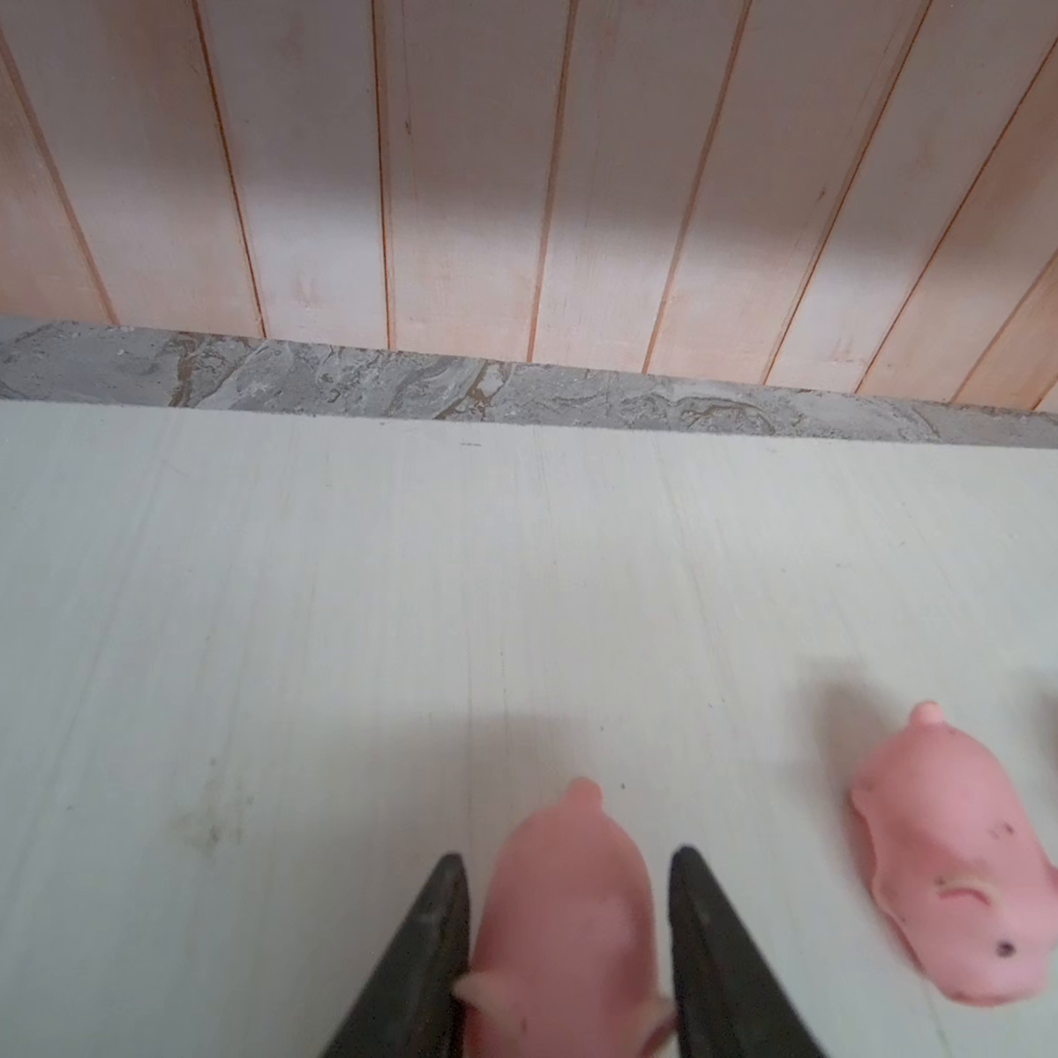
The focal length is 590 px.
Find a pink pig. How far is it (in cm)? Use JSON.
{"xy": [971, 890], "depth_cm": 10.3}
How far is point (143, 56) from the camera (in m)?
0.22
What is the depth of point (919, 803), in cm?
11.4
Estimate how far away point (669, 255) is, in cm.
29.7
